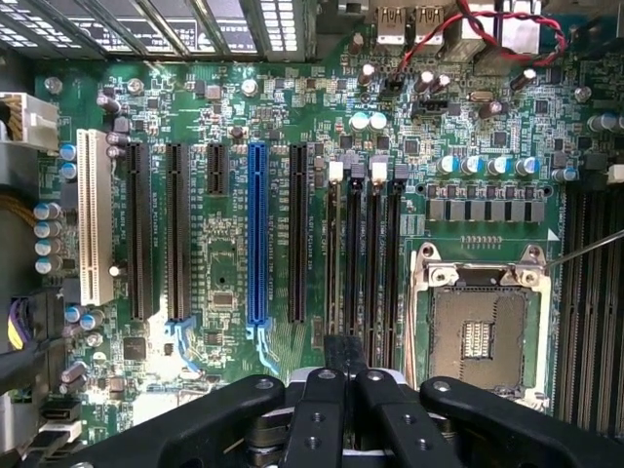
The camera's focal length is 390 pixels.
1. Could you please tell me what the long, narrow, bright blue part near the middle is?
An expansion slot
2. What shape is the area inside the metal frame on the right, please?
It is roughly square.
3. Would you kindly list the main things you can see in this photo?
I can see a green motherboard with expansion slots, memory slots, a CPU socket and capacitors, along with red and black wires and a black gripper.
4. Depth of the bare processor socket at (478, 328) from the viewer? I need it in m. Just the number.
0.201
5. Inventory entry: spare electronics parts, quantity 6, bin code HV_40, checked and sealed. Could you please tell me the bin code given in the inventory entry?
The bin code is HV_40.
